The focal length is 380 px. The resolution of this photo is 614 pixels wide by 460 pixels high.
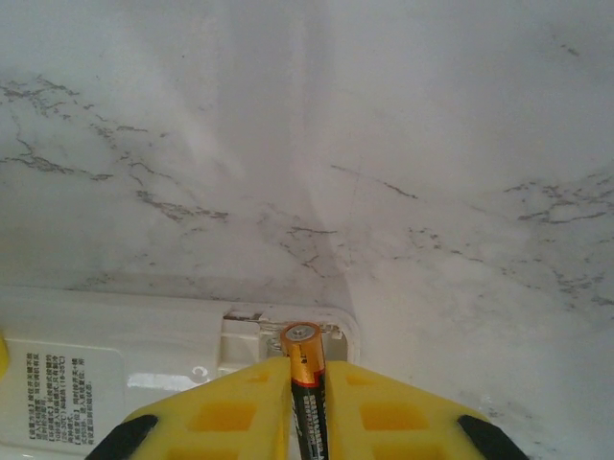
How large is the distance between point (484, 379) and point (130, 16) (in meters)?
0.147

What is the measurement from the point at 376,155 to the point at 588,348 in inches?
3.01

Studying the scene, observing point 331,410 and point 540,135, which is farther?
point 540,135

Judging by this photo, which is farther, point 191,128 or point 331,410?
point 191,128

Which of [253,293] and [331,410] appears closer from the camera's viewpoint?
[331,410]

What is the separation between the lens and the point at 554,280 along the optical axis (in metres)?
0.100

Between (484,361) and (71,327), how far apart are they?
0.378 ft

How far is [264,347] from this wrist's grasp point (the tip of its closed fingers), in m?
0.014

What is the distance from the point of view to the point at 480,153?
100 millimetres

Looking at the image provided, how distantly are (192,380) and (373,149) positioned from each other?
3.08 inches

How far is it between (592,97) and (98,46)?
0.138 meters

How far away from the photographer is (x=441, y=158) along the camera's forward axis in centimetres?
10.1

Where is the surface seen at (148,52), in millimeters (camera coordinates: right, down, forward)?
(-47, -54, 111)

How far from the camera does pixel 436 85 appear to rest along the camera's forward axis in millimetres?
100

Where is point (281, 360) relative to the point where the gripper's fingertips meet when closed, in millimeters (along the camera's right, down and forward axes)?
(-6, -6, -6)

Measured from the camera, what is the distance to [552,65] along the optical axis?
9.5cm

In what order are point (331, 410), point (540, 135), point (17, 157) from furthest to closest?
1. point (17, 157)
2. point (540, 135)
3. point (331, 410)

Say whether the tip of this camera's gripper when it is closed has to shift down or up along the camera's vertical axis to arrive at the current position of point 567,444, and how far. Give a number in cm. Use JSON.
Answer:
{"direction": "down", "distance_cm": 2.2}

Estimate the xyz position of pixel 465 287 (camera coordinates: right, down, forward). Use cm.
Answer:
(4.4, 1.5, 10.3)

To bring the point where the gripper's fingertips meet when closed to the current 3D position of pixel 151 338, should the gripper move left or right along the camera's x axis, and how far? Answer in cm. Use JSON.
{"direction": "left", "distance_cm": 4.2}

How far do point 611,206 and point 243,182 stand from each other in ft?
0.322

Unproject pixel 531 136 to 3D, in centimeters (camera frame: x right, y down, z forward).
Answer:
(5.8, -2.5, 9.8)

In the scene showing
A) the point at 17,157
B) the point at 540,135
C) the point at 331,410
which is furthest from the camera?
the point at 17,157

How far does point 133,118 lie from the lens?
4.47 inches

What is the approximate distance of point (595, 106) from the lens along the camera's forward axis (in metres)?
0.095

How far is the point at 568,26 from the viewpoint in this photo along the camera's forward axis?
3.71 inches

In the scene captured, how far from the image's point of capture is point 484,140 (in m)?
0.099
